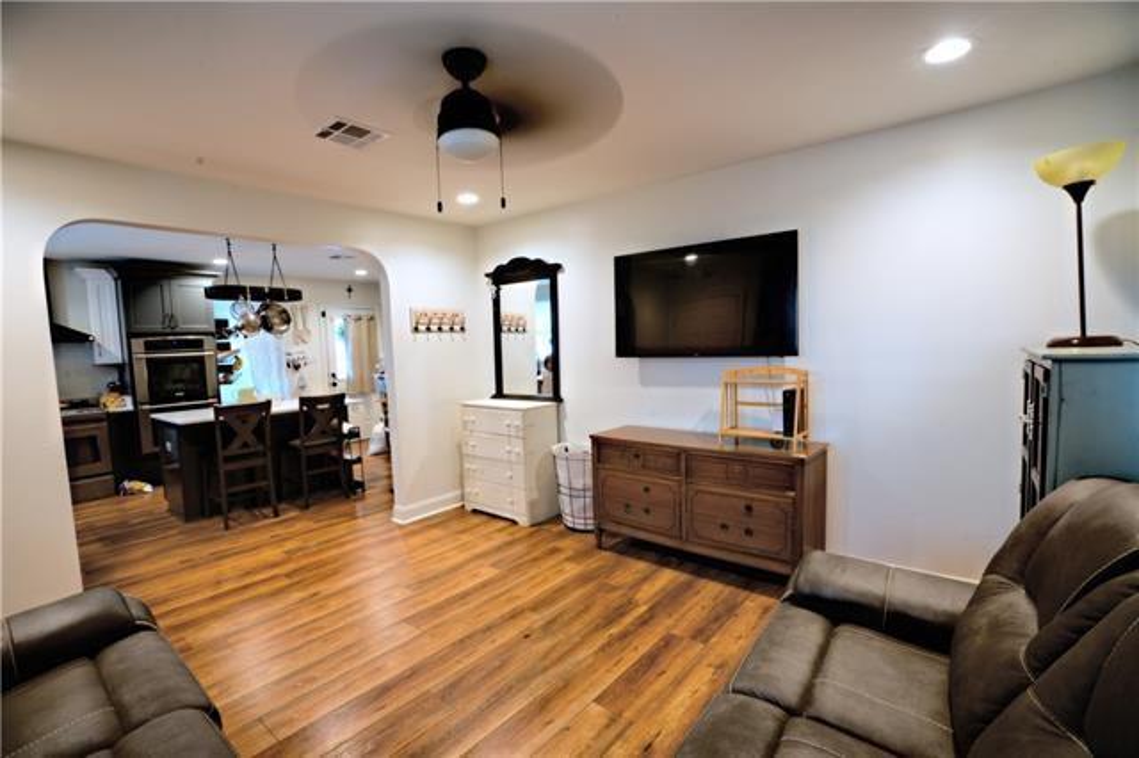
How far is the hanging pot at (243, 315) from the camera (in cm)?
472.3
